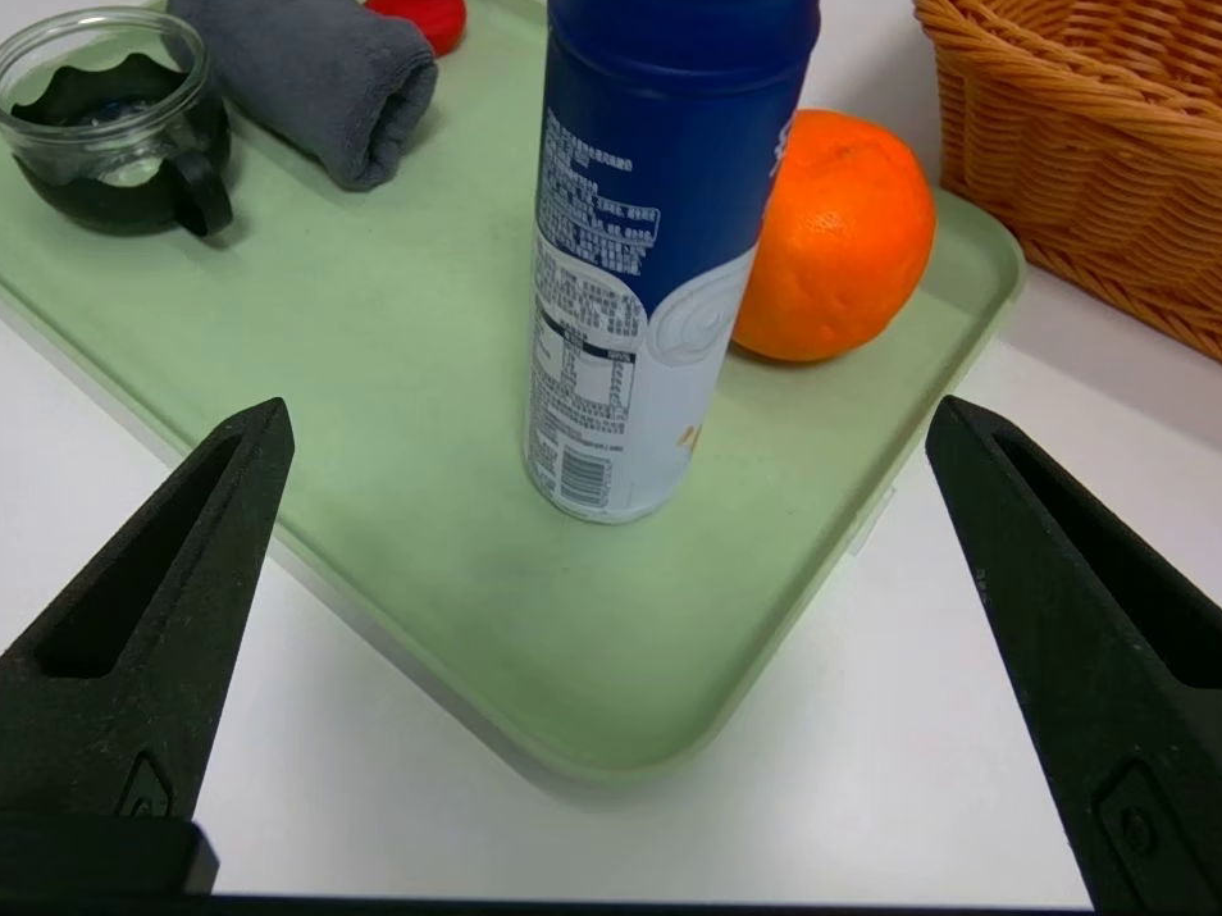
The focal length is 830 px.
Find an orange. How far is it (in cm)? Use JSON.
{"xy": [837, 237], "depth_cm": 23.3}
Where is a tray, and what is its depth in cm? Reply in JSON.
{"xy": [375, 327], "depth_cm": 29.2}
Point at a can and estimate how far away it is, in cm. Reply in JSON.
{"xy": [651, 251], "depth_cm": 15.7}
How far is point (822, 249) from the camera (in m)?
0.234
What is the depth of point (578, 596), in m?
0.238
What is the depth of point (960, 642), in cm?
23.6
